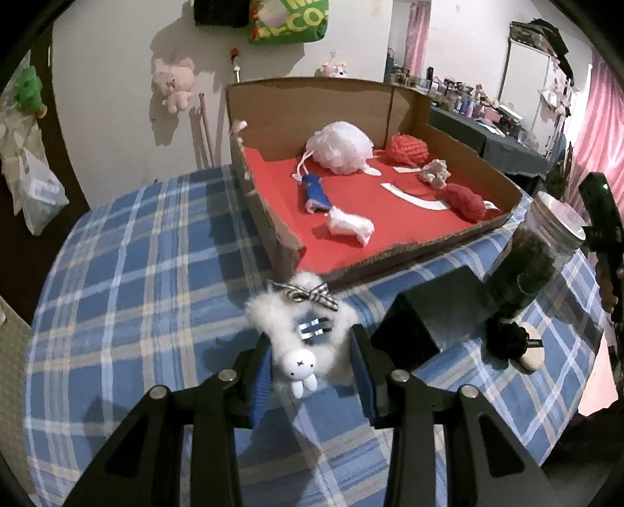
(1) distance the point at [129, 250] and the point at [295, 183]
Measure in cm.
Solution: Straight line: 22.9 cm.
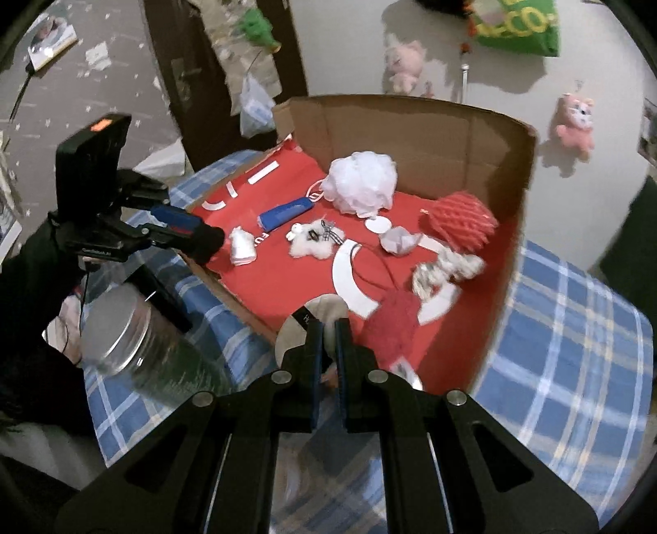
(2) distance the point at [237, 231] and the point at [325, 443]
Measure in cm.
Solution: Straight line: 24.9 cm.
